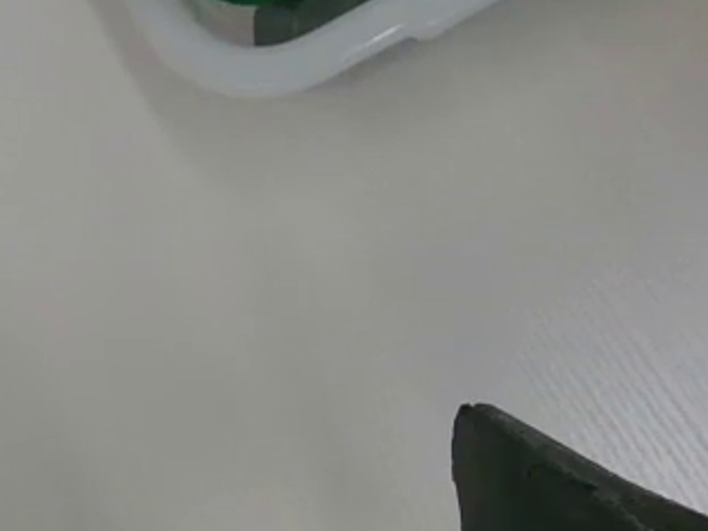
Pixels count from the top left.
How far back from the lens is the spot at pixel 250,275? Its depth is about 36.2 cm.
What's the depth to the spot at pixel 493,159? It's roughly 36.1 cm from the lens.
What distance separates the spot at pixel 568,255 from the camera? The camera is 35.2 cm from the spot at pixel 568,255.
